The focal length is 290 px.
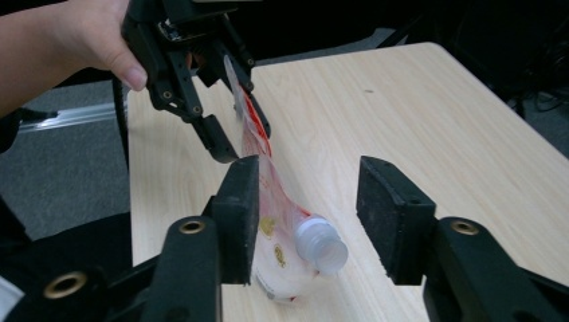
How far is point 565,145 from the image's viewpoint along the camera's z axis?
52.09 inches

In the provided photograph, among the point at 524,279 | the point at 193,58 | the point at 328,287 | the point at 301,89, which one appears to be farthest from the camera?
the point at 301,89

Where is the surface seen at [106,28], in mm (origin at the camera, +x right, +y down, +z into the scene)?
(-129, -96, 210)

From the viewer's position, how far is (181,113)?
212 mm

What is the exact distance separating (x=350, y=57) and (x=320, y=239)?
0.493 m

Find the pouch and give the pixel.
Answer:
[269, 222]

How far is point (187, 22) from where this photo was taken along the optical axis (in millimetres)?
209

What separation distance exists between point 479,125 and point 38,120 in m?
1.479

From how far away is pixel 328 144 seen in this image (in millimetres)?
416

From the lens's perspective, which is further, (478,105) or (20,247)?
(478,105)

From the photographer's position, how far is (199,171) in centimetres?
37.5

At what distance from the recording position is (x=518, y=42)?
1209mm

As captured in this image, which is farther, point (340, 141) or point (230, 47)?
point (340, 141)

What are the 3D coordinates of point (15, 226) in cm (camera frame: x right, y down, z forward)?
(-39.1, 9.5, 42.2)

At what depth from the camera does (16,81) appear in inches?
11.05

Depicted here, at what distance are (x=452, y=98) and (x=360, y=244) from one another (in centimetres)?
32.9

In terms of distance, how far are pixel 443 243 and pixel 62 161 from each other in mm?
1344

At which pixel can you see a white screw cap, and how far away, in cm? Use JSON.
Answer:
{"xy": [321, 244], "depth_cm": 12.4}

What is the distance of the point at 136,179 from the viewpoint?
362mm
